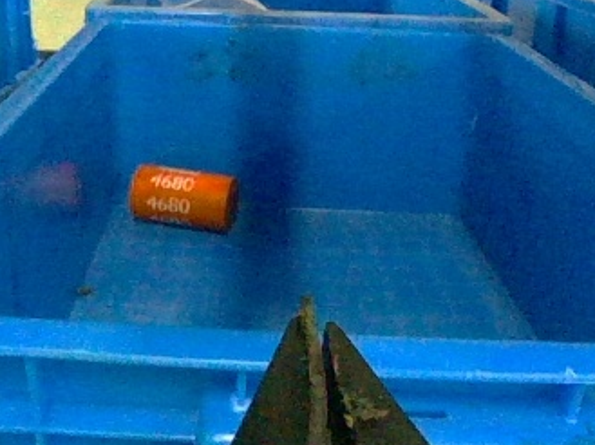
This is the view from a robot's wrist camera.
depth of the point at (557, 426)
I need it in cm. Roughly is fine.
Approx. 19 cm.

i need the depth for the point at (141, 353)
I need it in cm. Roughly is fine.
Approx. 17 cm.

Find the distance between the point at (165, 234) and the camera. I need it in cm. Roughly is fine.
Approx. 56 cm.

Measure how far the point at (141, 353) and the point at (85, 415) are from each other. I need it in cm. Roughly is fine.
Approx. 3 cm.

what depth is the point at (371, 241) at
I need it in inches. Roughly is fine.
Approx. 23 in.

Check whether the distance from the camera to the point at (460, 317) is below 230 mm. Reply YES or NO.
NO.

